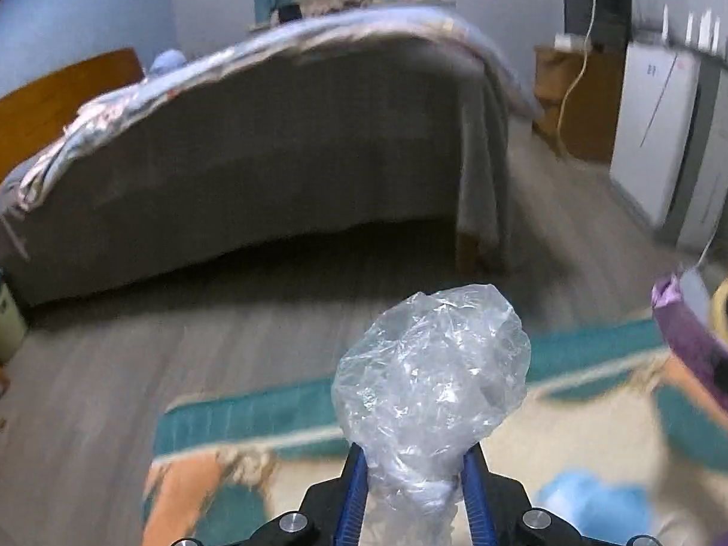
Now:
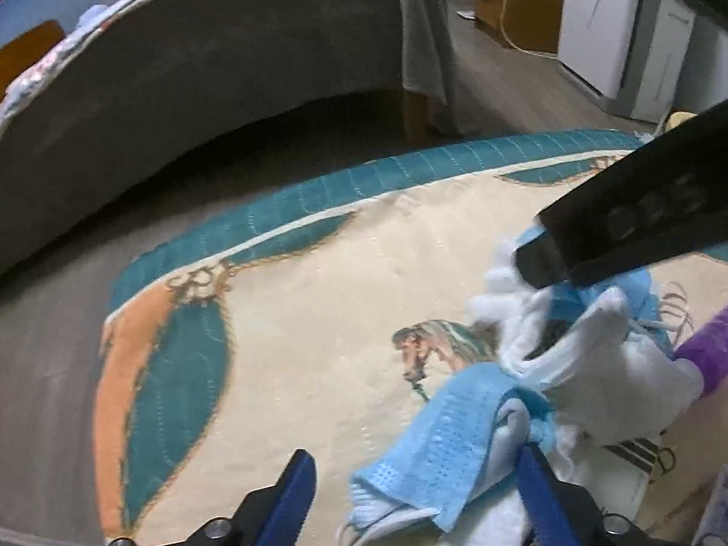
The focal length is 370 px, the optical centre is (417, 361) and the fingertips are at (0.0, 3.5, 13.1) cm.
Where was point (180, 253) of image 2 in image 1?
[229, 418]
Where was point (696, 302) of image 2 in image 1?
[697, 525]
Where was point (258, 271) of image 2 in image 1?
[301, 470]
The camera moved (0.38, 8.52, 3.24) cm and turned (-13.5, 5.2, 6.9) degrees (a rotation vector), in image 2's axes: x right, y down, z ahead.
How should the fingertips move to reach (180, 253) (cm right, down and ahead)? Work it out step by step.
Same point in image 1: (229, 418)
Lens distortion: too large to triangulate
Depth by eye ≈ 21.7 cm
Right of the camera ≈ -17.0 cm
Down from the camera ≈ -7.7 cm
Offset = (right, down, depth) - fingertips = (-17.0, -7.7, 21.7) - (0.0, 3.5, 13.1) = (-17.0, -11.2, 8.6) cm
If I closed now, would that point be between the fingertips? no
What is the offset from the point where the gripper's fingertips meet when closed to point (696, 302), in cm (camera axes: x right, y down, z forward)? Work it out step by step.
Same point in image 1: (697, 525)
Lens distortion: too large to triangulate
Depth by eye ≈ 19.1 cm
Right of the camera ≈ 18.5 cm
Down from the camera ≈ -3.9 cm
Offset = (right, down, depth) - fingertips = (18.5, -3.9, 19.1) - (0.0, 3.5, 13.1) = (18.5, -7.4, 6.0) cm
If I closed now, would that point be between the fingertips? no
